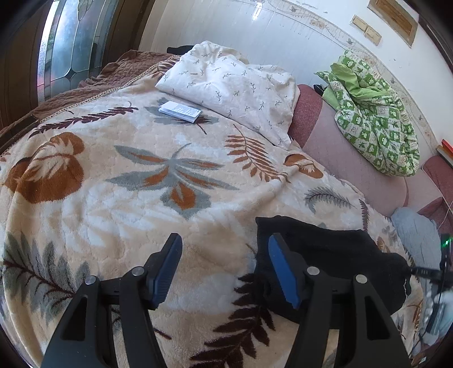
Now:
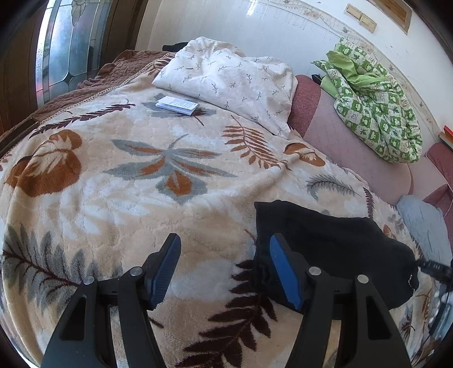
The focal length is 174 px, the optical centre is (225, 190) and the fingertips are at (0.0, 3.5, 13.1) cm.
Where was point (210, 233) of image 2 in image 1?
[215, 249]
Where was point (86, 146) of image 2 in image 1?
[88, 151]
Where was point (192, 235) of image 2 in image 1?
[198, 251]
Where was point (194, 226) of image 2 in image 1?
[201, 241]
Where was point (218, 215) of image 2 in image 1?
[222, 230]
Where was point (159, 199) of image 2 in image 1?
[164, 212]
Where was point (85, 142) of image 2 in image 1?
[87, 147]
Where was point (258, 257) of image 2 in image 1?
[259, 271]
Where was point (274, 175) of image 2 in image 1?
[274, 188]
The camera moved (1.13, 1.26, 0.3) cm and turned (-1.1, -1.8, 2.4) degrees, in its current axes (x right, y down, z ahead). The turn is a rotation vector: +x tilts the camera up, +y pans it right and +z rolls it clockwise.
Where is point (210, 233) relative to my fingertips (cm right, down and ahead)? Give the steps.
In image 1: (215, 249)
Lens distortion: small
With the camera's turn undone = (215, 249) rotated by (1.1, 1.8, -2.4) degrees = (223, 245)
Shift in x = 223 - 210 = 13 px
Pixels from centre = 223 - 225 = -2 px
Depth = (focal length * move right - pixels from centre * move ahead) / shift = (174 * 1.13 - (-2) * 0.3) / 13 = (196.62 - (-0.6)) / 13 = 197.22 / 13 = 15.2 cm
Right of the camera = (x - centre x) * depth / focal length = (210 - 225) * 15.2 / 174 = -1.3 cm
Down from the camera = (y - centre y) * depth / focal length = (233 - 190) * 15.2 / 174 = 3.8 cm
Offset = (right, down, depth) - fingertips = (-1.3, 3.8, 15.2) - (0.0, 3.5, 13.1) = (-1.3, 0.3, 2.1) cm
Would the fingertips close on that exact spot? no
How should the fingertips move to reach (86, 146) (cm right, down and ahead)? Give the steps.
In image 1: (88, 151)
Lens distortion: too large to triangulate
Depth by eye: about 16.7 cm
Right of the camera: about -18.0 cm
Down from the camera: about -5.7 cm
Offset = (right, down, depth) - fingertips = (-18.0, -5.7, 16.7) - (0.0, 3.5, 13.1) = (-18.0, -9.2, 3.6) cm
Would the fingertips close on that exact spot? no
